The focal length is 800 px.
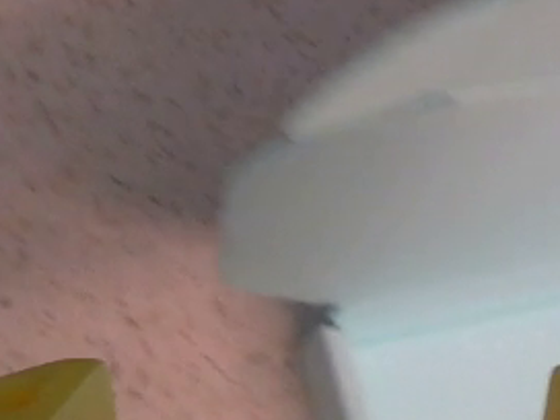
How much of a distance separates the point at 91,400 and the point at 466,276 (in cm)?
16.0

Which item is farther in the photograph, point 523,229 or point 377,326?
point 377,326

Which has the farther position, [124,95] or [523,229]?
[124,95]

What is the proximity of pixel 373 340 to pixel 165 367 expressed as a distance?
0.066m

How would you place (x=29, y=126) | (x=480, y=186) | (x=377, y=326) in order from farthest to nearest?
1. (x=29, y=126)
2. (x=377, y=326)
3. (x=480, y=186)

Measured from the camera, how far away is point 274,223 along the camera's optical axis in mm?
172

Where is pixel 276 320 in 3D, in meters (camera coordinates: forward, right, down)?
(0.266, -0.001, 0.035)

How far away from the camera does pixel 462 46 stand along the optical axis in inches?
4.61

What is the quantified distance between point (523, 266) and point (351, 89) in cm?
13.3

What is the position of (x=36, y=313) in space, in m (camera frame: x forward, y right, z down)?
(0.254, -0.074, 0.031)

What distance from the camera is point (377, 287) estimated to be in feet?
0.727

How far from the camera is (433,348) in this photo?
27.1 cm

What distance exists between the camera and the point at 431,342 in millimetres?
271

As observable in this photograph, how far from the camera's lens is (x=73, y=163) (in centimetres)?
27.2

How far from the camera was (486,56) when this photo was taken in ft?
0.405

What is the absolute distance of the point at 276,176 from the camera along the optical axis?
0.505 feet

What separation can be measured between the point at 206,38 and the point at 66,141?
6.4 centimetres

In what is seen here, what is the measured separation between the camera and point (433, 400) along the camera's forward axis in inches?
10.43

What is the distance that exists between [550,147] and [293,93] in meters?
0.142

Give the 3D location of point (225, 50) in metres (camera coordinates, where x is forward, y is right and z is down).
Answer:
(0.296, -0.020, -0.060)

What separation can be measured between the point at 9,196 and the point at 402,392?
0.142 meters

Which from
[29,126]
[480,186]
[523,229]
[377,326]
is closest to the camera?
[480,186]

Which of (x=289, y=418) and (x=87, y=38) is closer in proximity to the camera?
(x=289, y=418)
